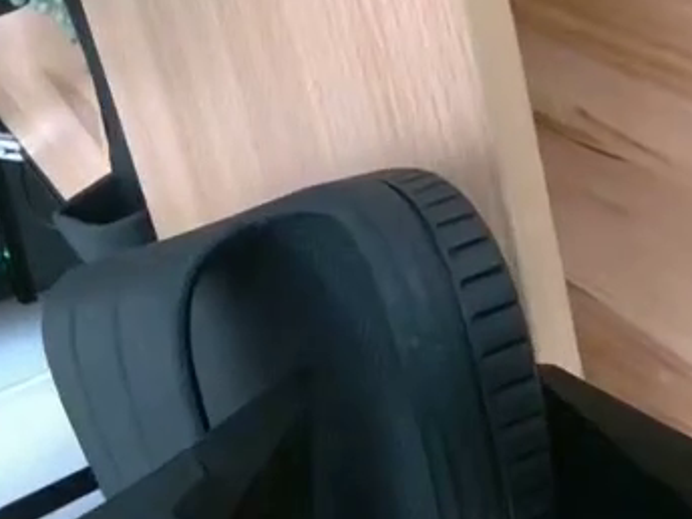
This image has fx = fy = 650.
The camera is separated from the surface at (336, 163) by 16.1 cm.
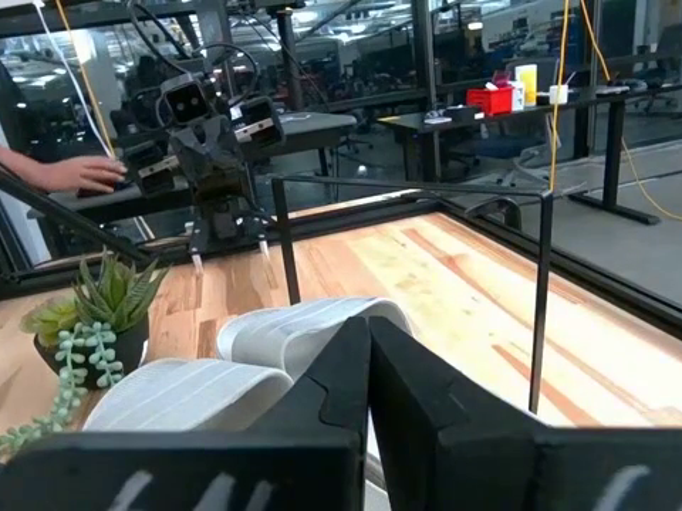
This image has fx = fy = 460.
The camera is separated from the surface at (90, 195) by 104.8 cm.
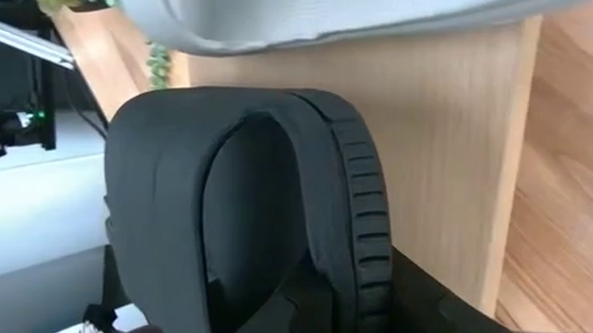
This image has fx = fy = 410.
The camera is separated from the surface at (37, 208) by 321.6 cm.
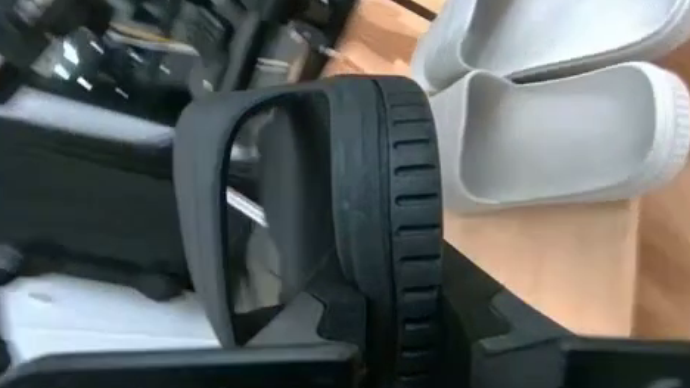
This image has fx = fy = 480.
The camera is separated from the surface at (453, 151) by 34.5 cm.
